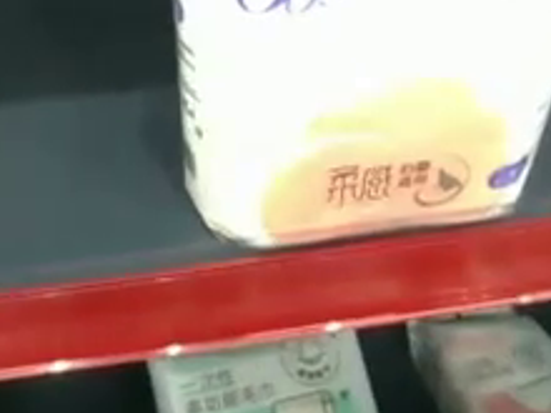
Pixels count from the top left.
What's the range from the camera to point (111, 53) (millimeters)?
~465 millimeters

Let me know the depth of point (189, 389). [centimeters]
~62.4 centimeters

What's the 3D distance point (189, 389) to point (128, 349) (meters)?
~0.284 meters

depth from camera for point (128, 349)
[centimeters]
~35.1 centimeters

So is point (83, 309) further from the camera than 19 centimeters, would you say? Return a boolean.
True

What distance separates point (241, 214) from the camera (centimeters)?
~34.8 centimeters

